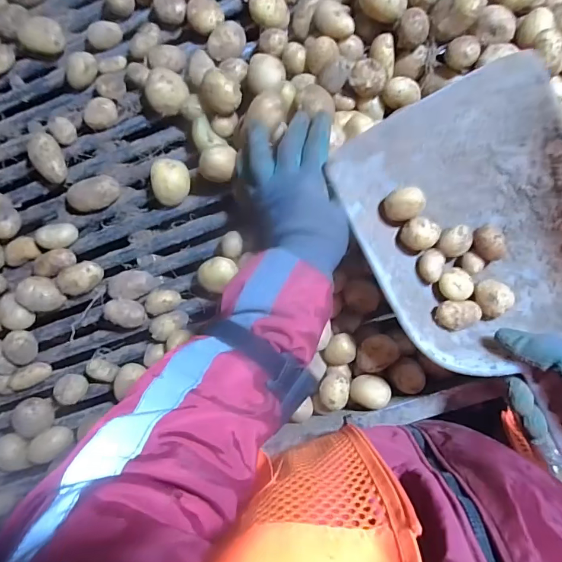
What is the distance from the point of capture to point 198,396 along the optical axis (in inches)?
11.45

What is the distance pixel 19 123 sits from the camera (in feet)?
1.82

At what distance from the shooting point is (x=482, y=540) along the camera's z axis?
7.78 inches

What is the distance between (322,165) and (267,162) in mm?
59

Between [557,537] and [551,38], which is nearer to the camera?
[557,537]

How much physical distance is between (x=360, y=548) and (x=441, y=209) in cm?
29.8

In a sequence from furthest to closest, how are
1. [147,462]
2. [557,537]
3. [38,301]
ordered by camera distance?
1. [38,301]
2. [147,462]
3. [557,537]

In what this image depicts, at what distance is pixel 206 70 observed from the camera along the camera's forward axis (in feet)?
1.55

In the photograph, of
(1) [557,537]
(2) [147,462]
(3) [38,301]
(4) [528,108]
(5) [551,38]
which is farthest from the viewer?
(3) [38,301]

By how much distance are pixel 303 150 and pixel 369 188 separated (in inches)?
3.06

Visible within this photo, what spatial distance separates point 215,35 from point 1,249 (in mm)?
378

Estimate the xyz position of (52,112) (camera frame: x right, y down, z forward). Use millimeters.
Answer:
(-296, -218, 540)

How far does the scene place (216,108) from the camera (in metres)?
0.47

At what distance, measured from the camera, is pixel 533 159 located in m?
0.36

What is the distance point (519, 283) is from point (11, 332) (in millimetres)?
583

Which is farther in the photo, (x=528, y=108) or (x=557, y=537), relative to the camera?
(x=528, y=108)

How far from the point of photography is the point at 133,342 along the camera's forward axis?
1.851 feet

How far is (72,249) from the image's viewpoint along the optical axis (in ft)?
1.76

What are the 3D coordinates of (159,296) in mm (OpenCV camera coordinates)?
(-148, 18, 510)

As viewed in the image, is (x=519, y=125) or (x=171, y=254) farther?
(x=171, y=254)

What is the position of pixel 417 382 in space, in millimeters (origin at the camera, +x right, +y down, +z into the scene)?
(152, 113, 466)

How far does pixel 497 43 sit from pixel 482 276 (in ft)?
0.80

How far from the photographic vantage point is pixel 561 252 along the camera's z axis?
1.209ft
